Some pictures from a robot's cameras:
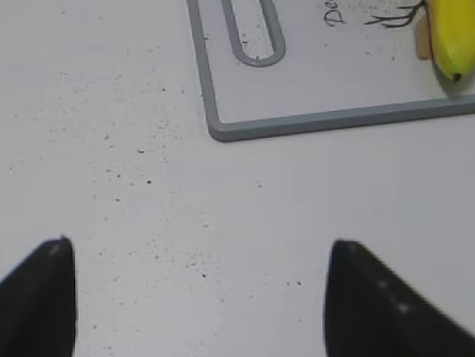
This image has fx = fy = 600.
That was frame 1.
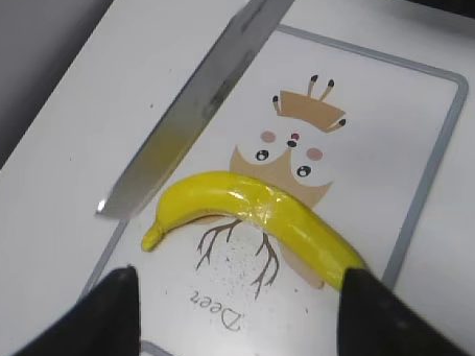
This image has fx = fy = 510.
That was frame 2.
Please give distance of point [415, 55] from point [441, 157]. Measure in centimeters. 9.6
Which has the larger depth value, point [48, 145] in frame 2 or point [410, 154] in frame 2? point [48, 145] in frame 2
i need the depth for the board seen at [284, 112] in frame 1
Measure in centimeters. 41.8
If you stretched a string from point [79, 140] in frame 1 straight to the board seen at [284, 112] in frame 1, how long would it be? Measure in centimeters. 14.3
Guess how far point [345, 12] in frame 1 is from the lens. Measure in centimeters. 47.1
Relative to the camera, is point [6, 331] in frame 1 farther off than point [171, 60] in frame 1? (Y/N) N
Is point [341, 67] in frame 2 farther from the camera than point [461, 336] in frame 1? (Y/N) Y
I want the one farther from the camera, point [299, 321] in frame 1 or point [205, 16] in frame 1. point [205, 16] in frame 1
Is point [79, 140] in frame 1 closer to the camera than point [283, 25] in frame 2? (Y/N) Y
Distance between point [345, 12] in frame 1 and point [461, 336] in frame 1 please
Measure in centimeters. 41.5
